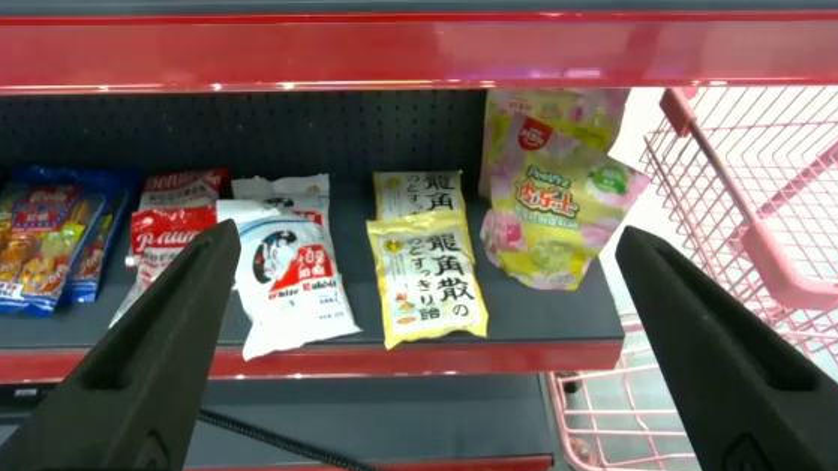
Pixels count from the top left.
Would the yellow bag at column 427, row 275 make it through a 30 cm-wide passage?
Yes.
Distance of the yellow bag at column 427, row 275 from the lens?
61.8 cm.
